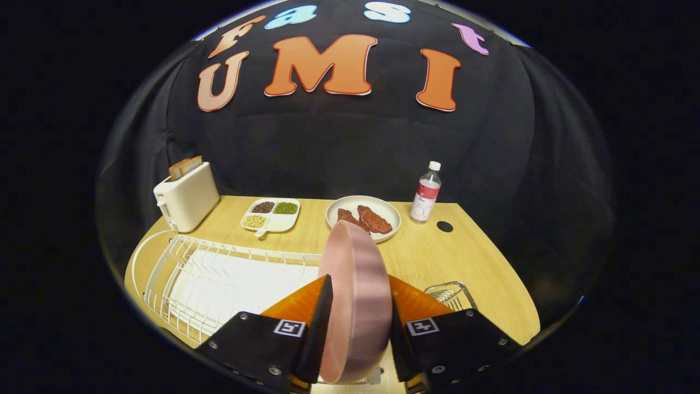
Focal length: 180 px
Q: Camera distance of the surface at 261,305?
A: Roughly 21.3 centimeters from the viewpoint.
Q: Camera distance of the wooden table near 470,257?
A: Roughly 34.7 centimeters from the viewpoint.
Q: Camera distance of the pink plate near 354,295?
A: Roughly 8.7 centimeters from the viewpoint.
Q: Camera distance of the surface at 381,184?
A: Roughly 62.1 centimeters from the viewpoint.
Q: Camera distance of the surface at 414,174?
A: Roughly 59.9 centimeters from the viewpoint.
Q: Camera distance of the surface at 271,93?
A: Roughly 42.8 centimeters from the viewpoint.
